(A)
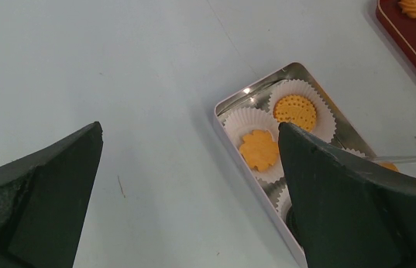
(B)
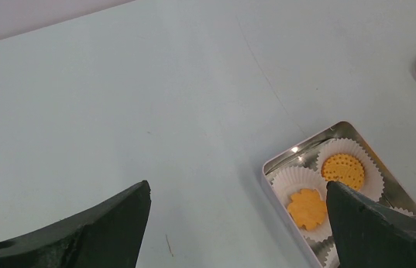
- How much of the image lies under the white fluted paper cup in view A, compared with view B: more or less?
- More
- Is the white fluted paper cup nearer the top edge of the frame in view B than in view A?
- No
